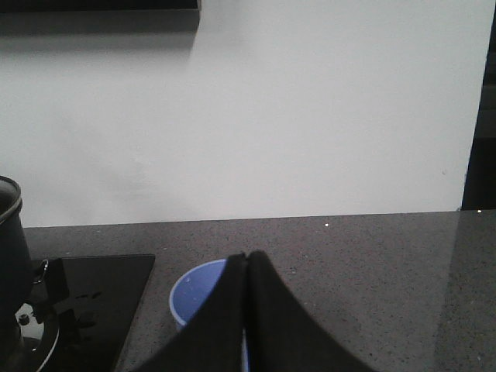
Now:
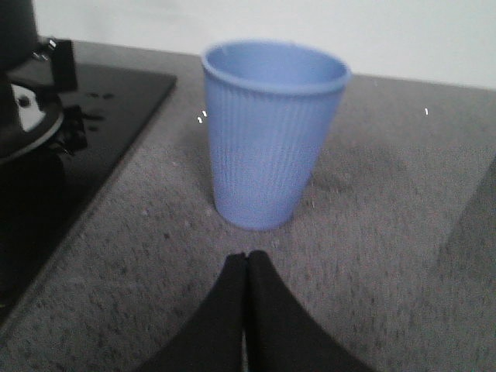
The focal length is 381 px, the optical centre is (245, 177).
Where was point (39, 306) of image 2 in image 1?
out of view
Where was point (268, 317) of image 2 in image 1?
on the gripper
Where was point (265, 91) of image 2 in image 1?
hidden
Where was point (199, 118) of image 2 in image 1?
hidden
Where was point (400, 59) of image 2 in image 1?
[344, 203]
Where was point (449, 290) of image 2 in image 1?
out of view
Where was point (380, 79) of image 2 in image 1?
[331, 222]
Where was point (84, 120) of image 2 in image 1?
[79, 329]
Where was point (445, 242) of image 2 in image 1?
out of view
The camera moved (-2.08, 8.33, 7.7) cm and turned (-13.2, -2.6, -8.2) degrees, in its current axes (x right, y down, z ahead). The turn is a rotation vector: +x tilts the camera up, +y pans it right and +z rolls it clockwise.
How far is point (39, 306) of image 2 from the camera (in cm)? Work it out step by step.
Same point in image 1: out of view, so can't triangulate
Depth by eye ≈ 18.9 cm
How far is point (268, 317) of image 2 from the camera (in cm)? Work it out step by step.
Same point in image 1: it moves with the camera, so can't triangulate
Depth by eye ≈ 7.5 cm
